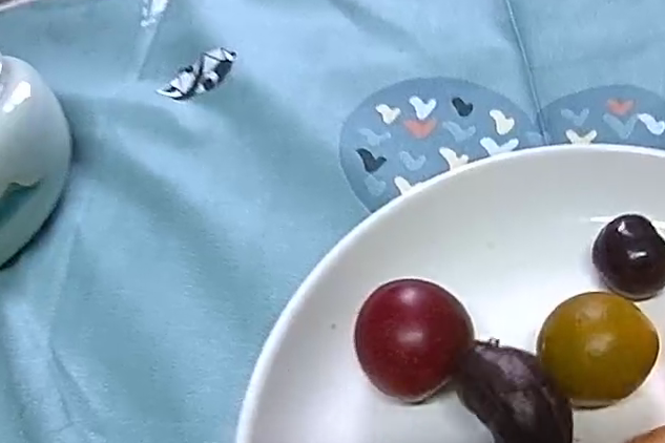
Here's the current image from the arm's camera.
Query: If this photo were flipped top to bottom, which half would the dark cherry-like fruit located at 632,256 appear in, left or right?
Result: right
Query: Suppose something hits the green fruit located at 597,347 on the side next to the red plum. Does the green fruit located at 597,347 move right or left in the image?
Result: right
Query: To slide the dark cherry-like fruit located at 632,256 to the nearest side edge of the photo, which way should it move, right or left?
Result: right
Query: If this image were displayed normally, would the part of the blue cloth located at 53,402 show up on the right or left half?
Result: left
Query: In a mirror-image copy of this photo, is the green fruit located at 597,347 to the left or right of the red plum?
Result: left
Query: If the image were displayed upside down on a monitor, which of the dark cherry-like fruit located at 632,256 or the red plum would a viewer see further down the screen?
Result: the dark cherry-like fruit
